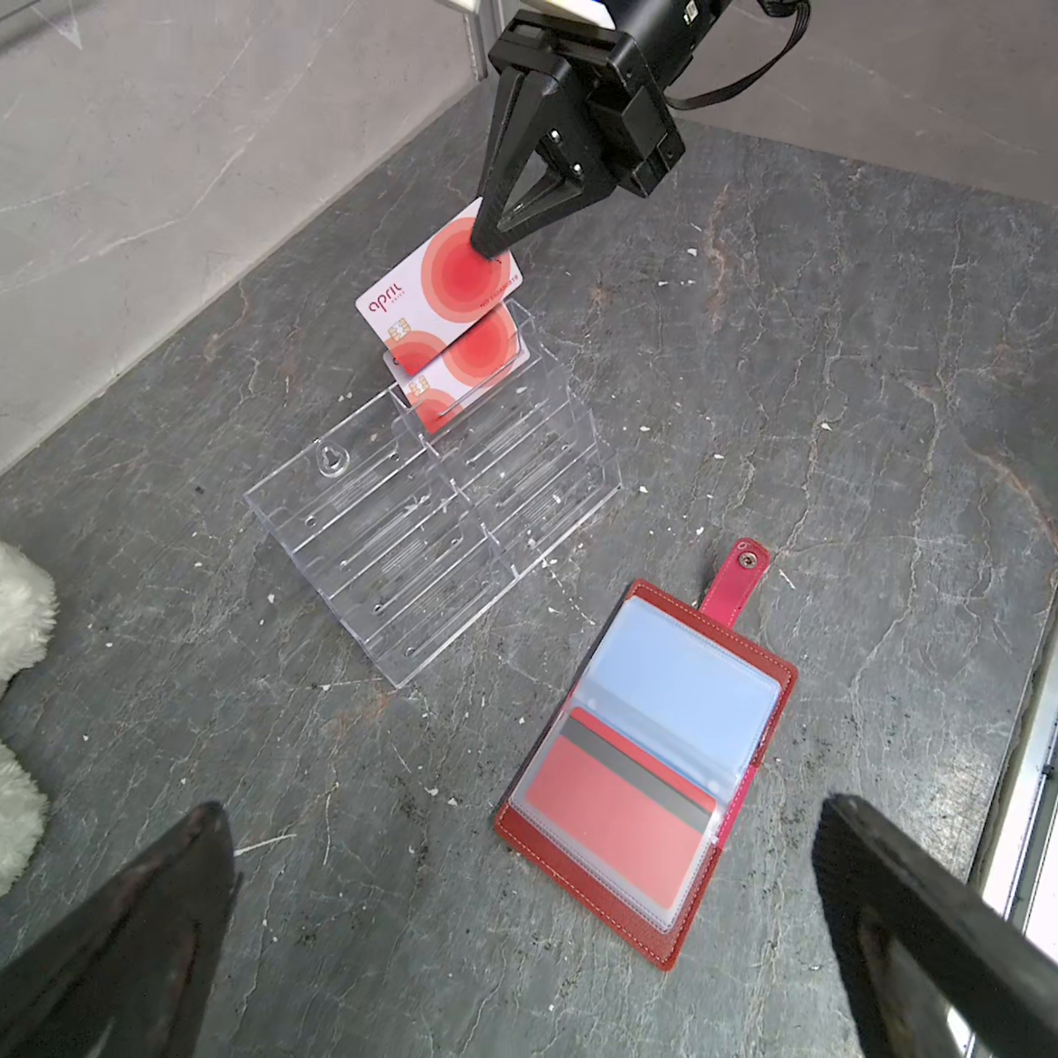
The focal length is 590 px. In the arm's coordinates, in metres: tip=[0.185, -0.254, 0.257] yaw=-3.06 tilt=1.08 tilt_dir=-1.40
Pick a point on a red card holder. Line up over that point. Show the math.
Red card holder: at (603, 813)
Spot straight below the gripper: (598, 909)
Gap right in the image ≈ 0.005 m
Gap up in the image ≈ 0.040 m
Image right, in the arm's axes = (cos(yaw), sin(yaw)) = (cos(-3.06), sin(-3.06)) = (-0.997, -0.082)
Image up, in the arm's axes = (-sin(yaw), cos(yaw)) = (0.082, -0.997)
Move = gap right * image right + gap up * image up = 0.005 * (-0.997, -0.082) + 0.040 * (0.082, -0.997) = (-0.002, -0.040) m
Goal = tip + move = (0.185, -0.254) + (-0.002, -0.040) = (0.183, -0.294) m
Distance to move = sqrt((-0.002)^2 + (-0.040)^2) = 0.040 m
Already lined up (within 0.02 m)? 0.040 >= 0.02, so no
